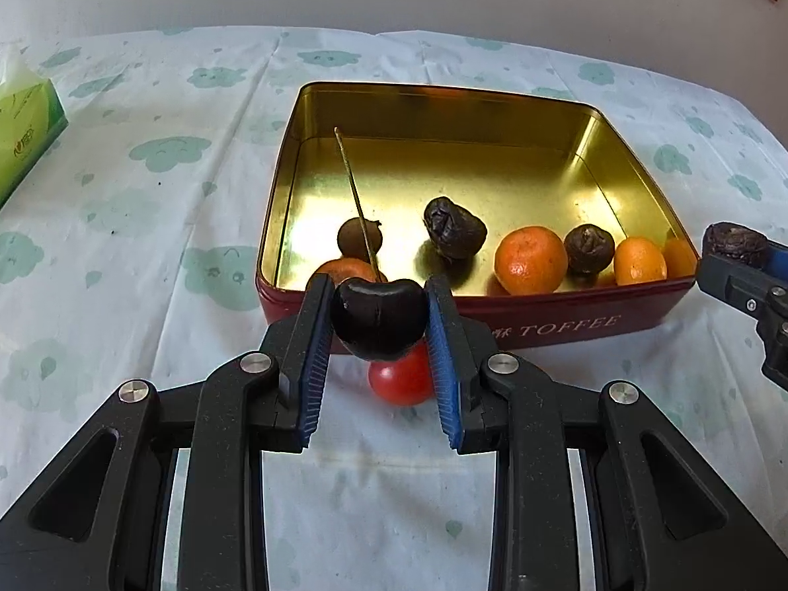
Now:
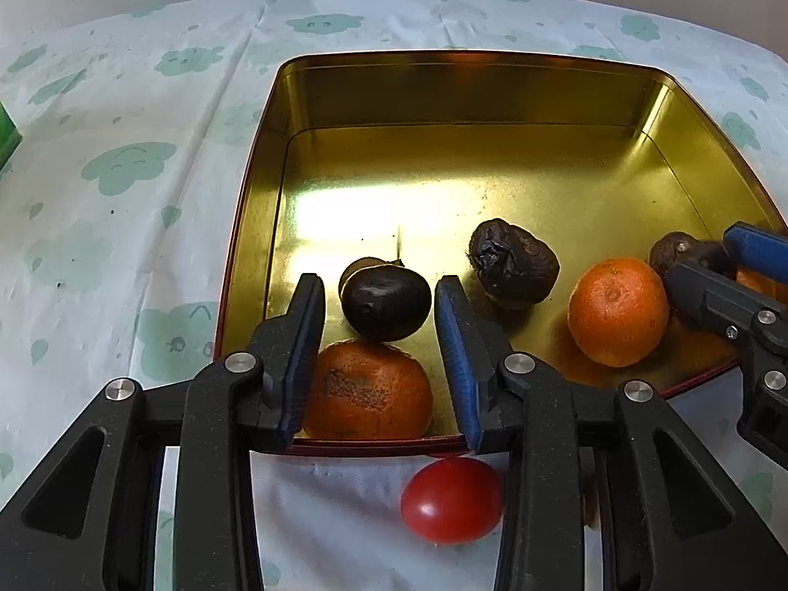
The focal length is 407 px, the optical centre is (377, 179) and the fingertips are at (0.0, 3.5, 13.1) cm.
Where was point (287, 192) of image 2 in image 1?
[297, 178]
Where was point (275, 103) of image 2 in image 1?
[295, 117]
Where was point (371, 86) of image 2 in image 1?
[364, 108]
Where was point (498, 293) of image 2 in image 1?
[442, 246]
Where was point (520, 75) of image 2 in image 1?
[482, 107]
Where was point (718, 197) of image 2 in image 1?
[630, 203]
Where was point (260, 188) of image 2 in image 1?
[281, 178]
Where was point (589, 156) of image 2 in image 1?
[533, 168]
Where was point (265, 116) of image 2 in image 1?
[288, 127]
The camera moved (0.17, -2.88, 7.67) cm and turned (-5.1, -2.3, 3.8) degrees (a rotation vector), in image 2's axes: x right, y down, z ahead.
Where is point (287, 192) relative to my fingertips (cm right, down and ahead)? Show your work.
Match in image 1: (297, 178)
Lens distortion: small
With the camera's turn undone = (297, 178) rotated by (5.1, 2.3, -3.8) degrees = (312, 147)
Parallax in y = 147 - 192 = -45 px
Pixels from centre = 147 - 179 = -32 px
Depth = (focal length * move down - pixels from centre * move ahead) / parallax = (407 * (-2.88) - (-32) * 7.67) / (-45) = (-1172.16 - (-245.44)) / (-45) = -926.72 / (-45) = 20.6 cm
Right of the camera ~ -4.7 cm
Down from the camera ~ 0.6 cm
Offset = (right, down, depth) - fingertips = (-4.7, 0.6, 20.6) - (0.0, 3.5, 13.1) = (-4.7, -2.9, 7.5) cm
Between the fingers? no
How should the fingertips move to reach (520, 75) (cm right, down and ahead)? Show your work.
Match in image 1: (482, 107)
Lens distortion: too large to triangulate
Depth ~ 21.3 cm
Right of the camera ~ 8.0 cm
Down from the camera ~ -5.8 cm
Offset = (right, down, depth) - fingertips = (8.0, -5.8, 21.3) - (0.0, 3.5, 13.1) = (8.0, -9.3, 8.2) cm
Between the fingers? no
